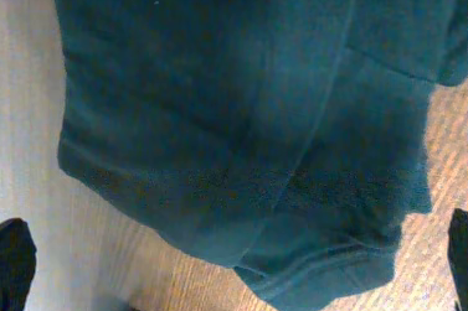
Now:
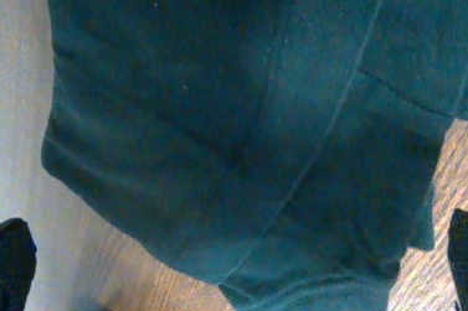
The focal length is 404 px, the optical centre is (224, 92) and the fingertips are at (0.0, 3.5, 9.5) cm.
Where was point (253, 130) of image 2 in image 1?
[254, 113]
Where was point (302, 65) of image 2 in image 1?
[294, 45]
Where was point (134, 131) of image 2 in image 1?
[144, 125]
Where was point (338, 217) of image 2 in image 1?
[340, 188]
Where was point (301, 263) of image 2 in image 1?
[309, 236]
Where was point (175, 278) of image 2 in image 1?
[193, 265]
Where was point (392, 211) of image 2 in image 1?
[389, 177]
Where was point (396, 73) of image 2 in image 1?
[379, 45]
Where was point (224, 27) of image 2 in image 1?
[220, 18]
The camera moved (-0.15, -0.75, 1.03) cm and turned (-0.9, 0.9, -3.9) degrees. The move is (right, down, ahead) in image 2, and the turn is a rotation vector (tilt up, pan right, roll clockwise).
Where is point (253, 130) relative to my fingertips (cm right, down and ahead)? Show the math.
Same point in image 1: (254, 113)
Lens distortion: small
Corrected for the turn = (254, 113) rotated by (0.9, -0.9, 3.9) degrees = (246, 108)
Shift in y = 108 - 130 = -22 px
Pixels from centre = 108 - 92 = 16 px
Depth = (focal length · move down - pixels from centre · move ahead) / shift = (404 · (-0.75) - 16 · 1.03) / (-22) = (-303 - 16.48) / (-22) = -319.48 / (-22) = 14.5 cm
Right of the camera = (x - centre x) · depth / focal length = (253 - 224) · 14.5 / 404 = 1.0 cm
Down from the camera = (y - centre y) · depth / focal length = (130 - 92) · 14.5 / 404 = 1.4 cm
Offset = (right, down, depth) - fingertips = (1.0, 1.4, 14.5) - (0.0, 3.5, 9.5) = (1.0, -2.1, 5.0) cm
Between the fingers? no
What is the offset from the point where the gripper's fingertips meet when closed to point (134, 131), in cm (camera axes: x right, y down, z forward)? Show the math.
Same point in image 1: (144, 125)
Lens distortion: small
Corrected for the turn = (144, 125) rotated by (0.9, -0.9, 3.9) degrees = (136, 113)
Shift in y = 113 - 131 = -18 px
Pixels from centre = 113 - 92 = 21 px
Depth = (focal length · move down - pixels from centre · move ahead) / shift = (404 · (-0.75) - 21 · 1.03) / (-18) = (-303 - 21.63) / (-18) = -324.63 / (-18) = 18.0 cm
Right of the camera = (x - centre x) · depth / focal length = (134 - 224) · 18.0 / 404 = -4.0 cm
Down from the camera = (y - centre y) · depth / focal length = (131 - 92) · 18.0 / 404 = 1.7 cm
Offset = (right, down, depth) - fingertips = (-4.0, 1.7, 18.0) - (0.0, 3.5, 9.5) = (-4.0, -1.8, 8.5) cm
Between the fingers? no
